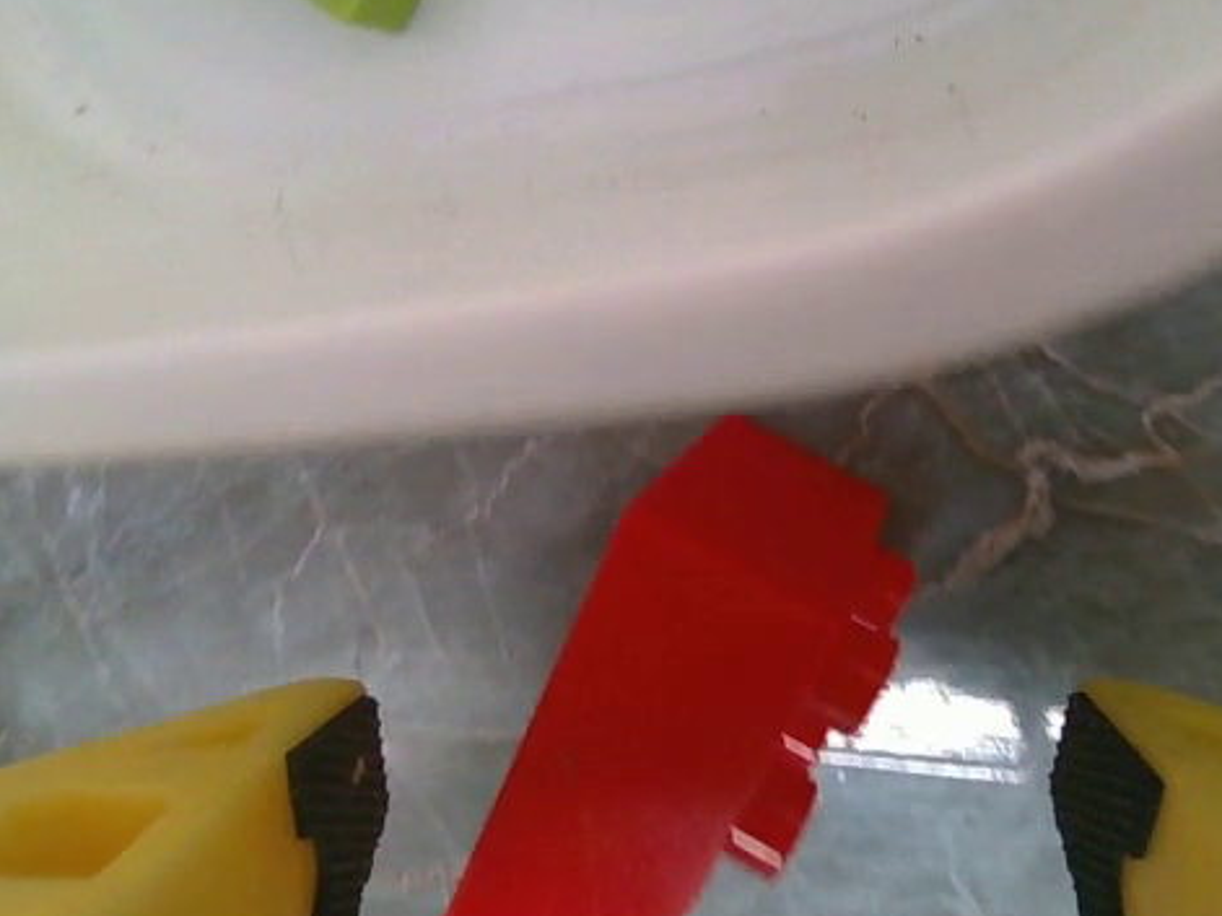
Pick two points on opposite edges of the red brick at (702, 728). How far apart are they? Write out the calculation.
True span ≈ 2.3 cm
Opposite edges: (556, 664), (812, 777)
Apparent span = sqrt((812 - 556)^2 + (777 - 664)^2) = 280 px
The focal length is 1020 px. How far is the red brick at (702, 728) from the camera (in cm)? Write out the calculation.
Depth = focal length * true span / apparent span = 1020 * 2.3 / 280 = 8.4 cm
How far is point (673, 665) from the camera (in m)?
0.081
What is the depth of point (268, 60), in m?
0.110
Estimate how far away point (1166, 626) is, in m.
0.100
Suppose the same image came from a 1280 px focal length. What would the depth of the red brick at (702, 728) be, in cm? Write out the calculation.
Depth = focal length * true span / apparent span = 1280 * 2.3 / 280 = 10.5 cm
